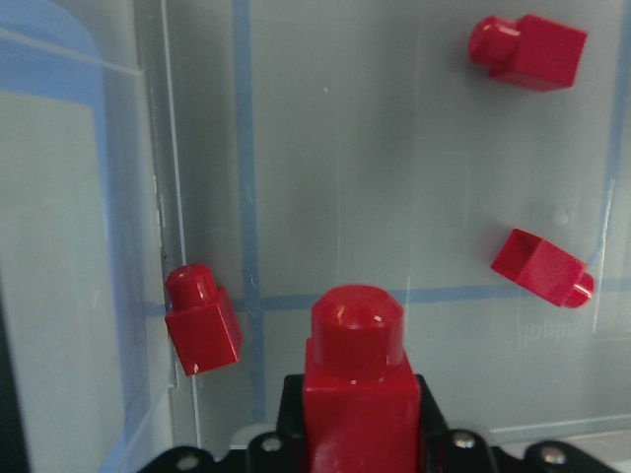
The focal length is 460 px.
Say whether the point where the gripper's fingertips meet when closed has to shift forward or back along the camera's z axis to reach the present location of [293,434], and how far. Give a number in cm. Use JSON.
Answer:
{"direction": "back", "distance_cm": 4.3}

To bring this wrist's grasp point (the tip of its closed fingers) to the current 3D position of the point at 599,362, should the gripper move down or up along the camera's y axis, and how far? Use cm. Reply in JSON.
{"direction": "down", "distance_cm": 3.3}

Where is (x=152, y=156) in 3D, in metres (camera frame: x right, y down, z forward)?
(-0.097, -0.048, 0.268)

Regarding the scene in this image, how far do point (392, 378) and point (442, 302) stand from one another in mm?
196

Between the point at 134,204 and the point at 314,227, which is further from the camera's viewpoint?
the point at 314,227

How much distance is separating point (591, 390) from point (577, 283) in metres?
0.112

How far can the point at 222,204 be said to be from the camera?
27.8cm

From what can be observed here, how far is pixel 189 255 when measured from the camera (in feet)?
0.924

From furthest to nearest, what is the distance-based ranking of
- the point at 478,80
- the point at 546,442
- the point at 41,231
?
the point at 478,80 > the point at 41,231 > the point at 546,442

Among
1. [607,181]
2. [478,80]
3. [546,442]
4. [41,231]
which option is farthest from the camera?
[607,181]

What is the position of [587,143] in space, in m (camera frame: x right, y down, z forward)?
(0.176, -0.062, 0.299)

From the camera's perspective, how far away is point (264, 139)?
0.274 meters

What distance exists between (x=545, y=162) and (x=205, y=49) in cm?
22.3

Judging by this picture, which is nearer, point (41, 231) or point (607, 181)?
point (41, 231)

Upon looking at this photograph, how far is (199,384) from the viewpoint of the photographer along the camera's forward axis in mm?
298

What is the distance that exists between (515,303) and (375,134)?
0.499 feet

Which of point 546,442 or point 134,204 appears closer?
point 546,442

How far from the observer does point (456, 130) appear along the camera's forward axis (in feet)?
0.941

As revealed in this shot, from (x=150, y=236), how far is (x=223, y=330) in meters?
0.074

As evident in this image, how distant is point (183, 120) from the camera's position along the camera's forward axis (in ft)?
0.874

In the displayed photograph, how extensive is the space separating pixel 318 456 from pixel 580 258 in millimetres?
277

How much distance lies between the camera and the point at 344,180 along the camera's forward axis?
0.285 meters

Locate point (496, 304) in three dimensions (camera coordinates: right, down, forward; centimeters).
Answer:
(12.2, 4.6, 31.4)

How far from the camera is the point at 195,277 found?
255 millimetres

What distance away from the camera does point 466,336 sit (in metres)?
0.316

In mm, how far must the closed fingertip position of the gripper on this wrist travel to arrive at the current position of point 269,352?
148

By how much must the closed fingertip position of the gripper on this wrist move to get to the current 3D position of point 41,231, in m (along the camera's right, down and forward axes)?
(-0.118, -0.060, 0.015)
